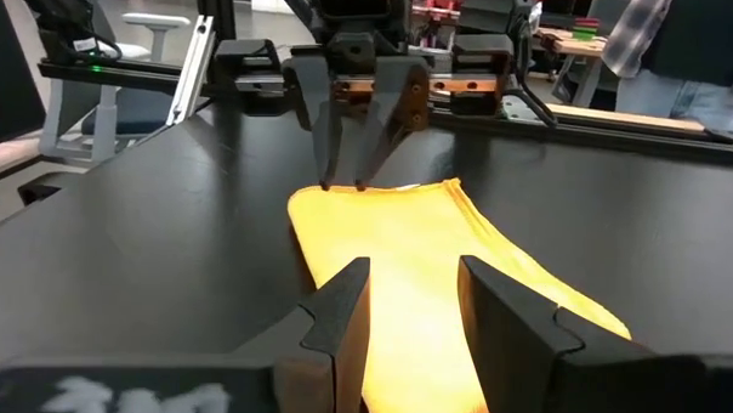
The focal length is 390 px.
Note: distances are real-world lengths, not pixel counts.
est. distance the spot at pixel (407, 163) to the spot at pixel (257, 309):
23.8 centimetres.
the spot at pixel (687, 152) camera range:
49.2 centimetres.
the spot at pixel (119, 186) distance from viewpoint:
33.8 centimetres.
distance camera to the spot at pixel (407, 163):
41.7 centimetres.
